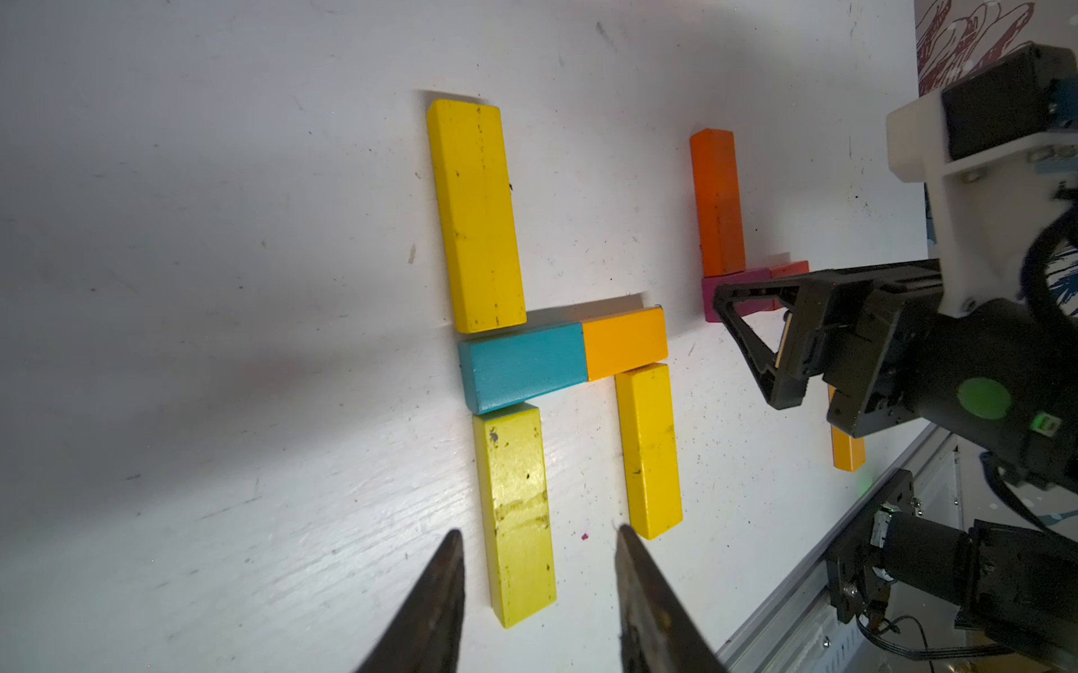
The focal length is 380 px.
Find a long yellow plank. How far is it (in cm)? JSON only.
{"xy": [645, 398], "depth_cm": 21.2}
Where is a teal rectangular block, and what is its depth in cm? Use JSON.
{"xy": [522, 365], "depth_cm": 17.1}
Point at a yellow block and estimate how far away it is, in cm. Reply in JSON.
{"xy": [466, 124], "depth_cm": 15.7}
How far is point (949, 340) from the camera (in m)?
0.157
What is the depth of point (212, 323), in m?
0.127
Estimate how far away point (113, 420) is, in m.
0.115
